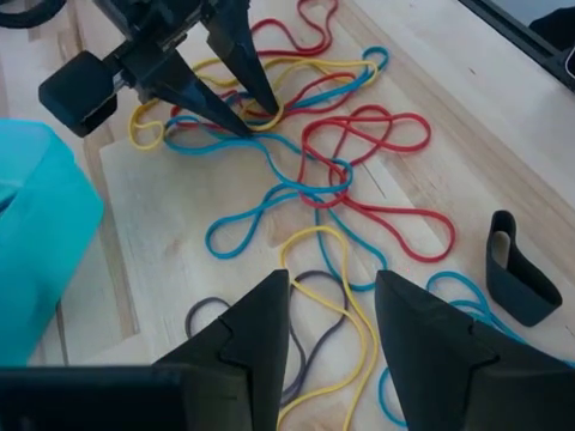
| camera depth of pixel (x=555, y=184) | 22.5 centimeters |
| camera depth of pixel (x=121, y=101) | 32.4 centimeters |
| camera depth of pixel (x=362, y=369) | 19.2 centimeters |
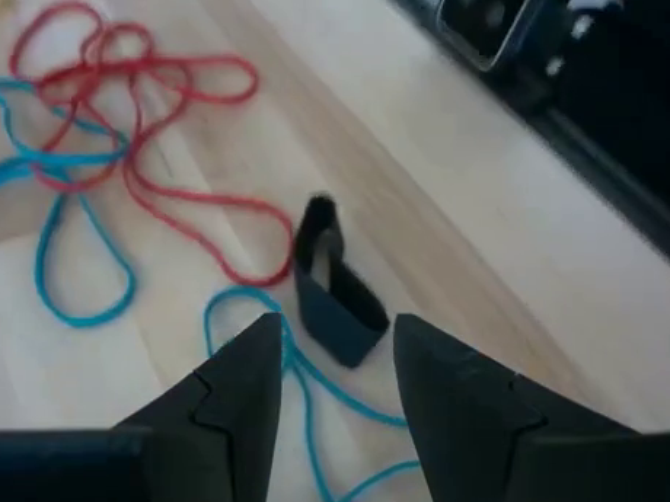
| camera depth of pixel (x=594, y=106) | 22.8 centimeters |
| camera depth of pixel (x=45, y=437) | 3.3 centimeters |
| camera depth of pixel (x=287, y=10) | 25.4 centimeters |
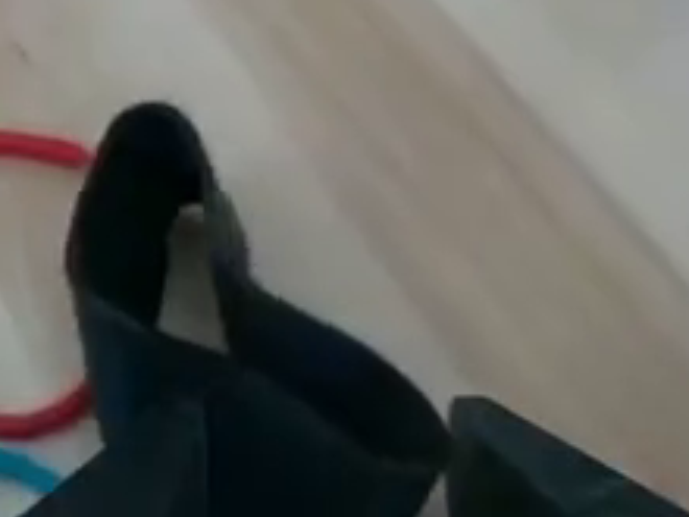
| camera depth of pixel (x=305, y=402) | 10.8 centimeters |
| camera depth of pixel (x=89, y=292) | 10.4 centimeters |
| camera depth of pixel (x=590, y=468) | 8.9 centimeters |
